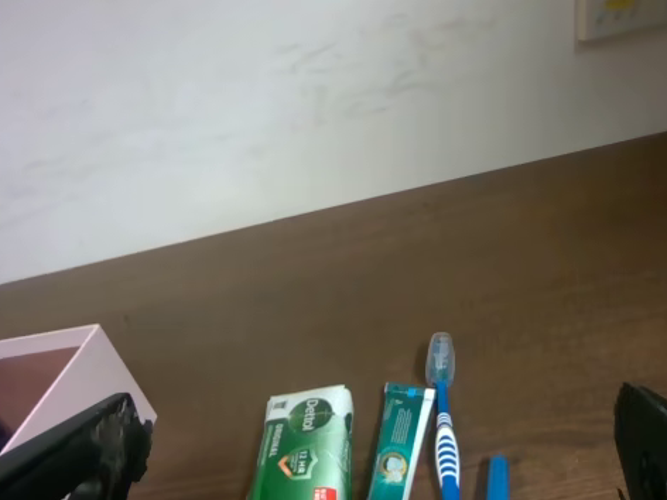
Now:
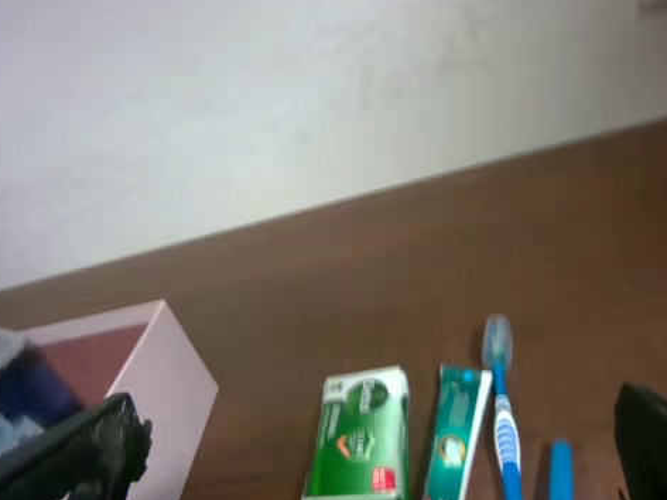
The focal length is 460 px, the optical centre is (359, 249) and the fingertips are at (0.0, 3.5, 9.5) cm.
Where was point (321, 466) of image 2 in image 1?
[261, 487]
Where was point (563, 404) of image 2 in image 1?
[501, 419]
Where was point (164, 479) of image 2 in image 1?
out of view
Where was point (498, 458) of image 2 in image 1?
[438, 474]
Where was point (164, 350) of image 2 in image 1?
[95, 374]
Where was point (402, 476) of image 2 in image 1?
[343, 495]
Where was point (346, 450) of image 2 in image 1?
[287, 470]
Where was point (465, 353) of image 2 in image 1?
[410, 371]
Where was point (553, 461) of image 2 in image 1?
[490, 474]
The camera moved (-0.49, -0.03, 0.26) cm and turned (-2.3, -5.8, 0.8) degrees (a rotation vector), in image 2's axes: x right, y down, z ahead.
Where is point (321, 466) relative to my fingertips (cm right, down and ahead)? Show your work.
Match in image 1: (261, 487)
Lens distortion: small
Corrected for the turn = (261, 487) rotated by (2.3, 5.8, -0.8) degrees = (313, 462)
Parallax in x = 313 - 321 = -8 px, too small to triangulate
Depth ≈ 25.1 cm
Right of the camera = (x - centre x) × depth / focal length = (321 - 359) × 25.1 / 460 = -2.1 cm
Down from the camera = (y - centre y) × depth / focal length = (466 - 249) × 25.1 / 460 = 11.8 cm
From the fingertips = (right, down, depth) - fingertips = (-2.1, 11.8, 25.1) - (0.0, 3.5, 9.5) = (-2.1, 8.3, 15.6) cm
Between the fingers? no
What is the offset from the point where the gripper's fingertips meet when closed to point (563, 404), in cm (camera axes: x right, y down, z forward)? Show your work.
Match in image 1: (501, 419)
Lens distortion: small
Corrected for the turn = (501, 419) rotated by (2.3, 5.8, -0.8) degrees = (554, 402)
Parallax in x = 554 - 563 = -9 px, too small to triangulate
Depth ≈ 27.4 cm
Right of the camera ≈ 12.3 cm
Down from the camera ≈ 9.3 cm
From the fingertips = (right, down, depth) - fingertips = (12.3, 9.3, 27.4) - (0.0, 3.5, 9.5) = (12.3, 5.8, 17.9) cm
Between the fingers? no
